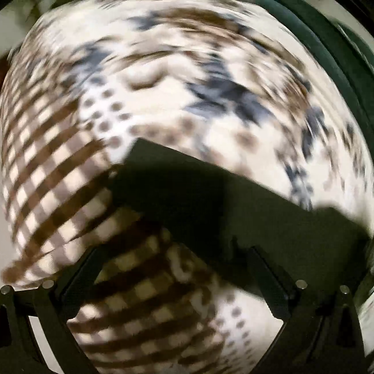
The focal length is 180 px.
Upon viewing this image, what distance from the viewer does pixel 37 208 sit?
3.64 inches

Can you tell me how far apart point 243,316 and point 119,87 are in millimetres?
218

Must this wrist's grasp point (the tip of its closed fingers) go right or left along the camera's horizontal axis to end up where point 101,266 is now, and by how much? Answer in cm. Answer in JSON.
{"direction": "left", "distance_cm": 4.3}

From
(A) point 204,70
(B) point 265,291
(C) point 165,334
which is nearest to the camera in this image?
(B) point 265,291

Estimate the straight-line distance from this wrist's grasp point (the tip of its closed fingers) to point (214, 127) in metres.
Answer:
0.094

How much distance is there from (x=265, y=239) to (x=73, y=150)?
6.23 inches

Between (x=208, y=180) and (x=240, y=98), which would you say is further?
(x=240, y=98)

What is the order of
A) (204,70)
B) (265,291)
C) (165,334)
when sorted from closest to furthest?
(265,291)
(165,334)
(204,70)

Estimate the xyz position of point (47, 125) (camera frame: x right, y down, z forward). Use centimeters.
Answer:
(-11.2, -5.3, 10.4)

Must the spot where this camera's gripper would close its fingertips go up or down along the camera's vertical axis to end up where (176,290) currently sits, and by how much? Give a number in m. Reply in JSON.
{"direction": "down", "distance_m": 0.030}

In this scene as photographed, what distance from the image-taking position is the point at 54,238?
0.304 feet

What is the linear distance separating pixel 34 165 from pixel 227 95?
0.178 m

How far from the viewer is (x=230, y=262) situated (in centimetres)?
11.2

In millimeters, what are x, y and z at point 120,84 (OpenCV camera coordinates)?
(-55, -88, 124)

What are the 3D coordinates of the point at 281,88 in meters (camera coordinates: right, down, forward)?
(0.126, -0.129, 0.180)

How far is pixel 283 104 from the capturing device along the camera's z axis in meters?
0.173

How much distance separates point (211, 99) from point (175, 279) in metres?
0.146

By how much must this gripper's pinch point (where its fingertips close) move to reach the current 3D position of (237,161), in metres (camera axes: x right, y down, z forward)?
(0.050, -0.061, 0.005)

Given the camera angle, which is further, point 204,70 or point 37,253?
point 204,70

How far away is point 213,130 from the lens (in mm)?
134

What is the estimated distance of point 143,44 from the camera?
0.136 meters

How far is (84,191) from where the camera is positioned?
104 millimetres

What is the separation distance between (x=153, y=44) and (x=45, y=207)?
0.606 ft

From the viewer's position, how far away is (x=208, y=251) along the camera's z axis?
0.112 metres

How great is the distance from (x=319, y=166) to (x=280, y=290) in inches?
7.14

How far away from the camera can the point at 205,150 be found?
12.8 centimetres

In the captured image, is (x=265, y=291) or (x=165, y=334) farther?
(x=165, y=334)
